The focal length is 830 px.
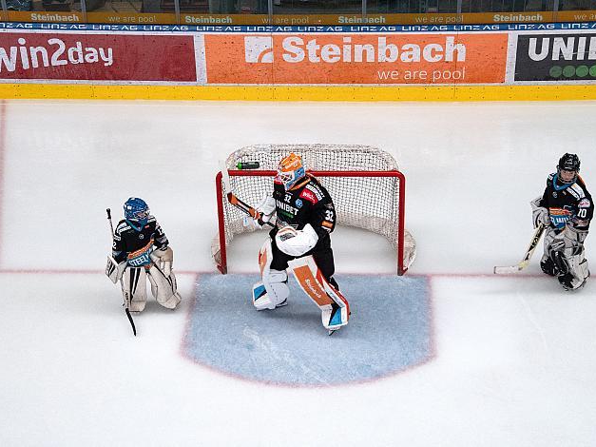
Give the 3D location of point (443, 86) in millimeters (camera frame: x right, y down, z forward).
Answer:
(1859, -1755, 10576)

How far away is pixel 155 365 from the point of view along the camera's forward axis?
5.82 m

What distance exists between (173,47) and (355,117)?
255 cm

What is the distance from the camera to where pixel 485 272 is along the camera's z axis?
6.92 meters

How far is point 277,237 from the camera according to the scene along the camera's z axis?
5774 mm

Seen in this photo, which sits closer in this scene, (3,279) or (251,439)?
(251,439)

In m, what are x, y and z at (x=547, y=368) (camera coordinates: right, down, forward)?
(1.72, 1.00, 5.69)

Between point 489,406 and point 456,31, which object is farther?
point 456,31

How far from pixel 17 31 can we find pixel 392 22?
484 centimetres

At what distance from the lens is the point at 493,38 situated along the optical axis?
10370 millimetres

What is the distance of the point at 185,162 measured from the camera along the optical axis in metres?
9.15

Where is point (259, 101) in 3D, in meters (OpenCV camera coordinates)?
(-0.51, -1.59, 10.78)

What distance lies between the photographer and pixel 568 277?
6.49 meters

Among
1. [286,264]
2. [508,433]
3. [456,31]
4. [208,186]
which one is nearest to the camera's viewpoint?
[508,433]

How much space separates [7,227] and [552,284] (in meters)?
4.97

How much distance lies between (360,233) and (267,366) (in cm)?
214

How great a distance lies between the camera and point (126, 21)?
10832 millimetres

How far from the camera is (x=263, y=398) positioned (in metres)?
5.47

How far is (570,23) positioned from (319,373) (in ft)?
21.4

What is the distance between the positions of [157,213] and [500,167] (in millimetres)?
3672

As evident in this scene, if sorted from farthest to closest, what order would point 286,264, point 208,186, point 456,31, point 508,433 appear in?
point 456,31
point 208,186
point 286,264
point 508,433

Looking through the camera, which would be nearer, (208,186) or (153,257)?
(153,257)

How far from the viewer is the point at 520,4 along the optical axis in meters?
10.5
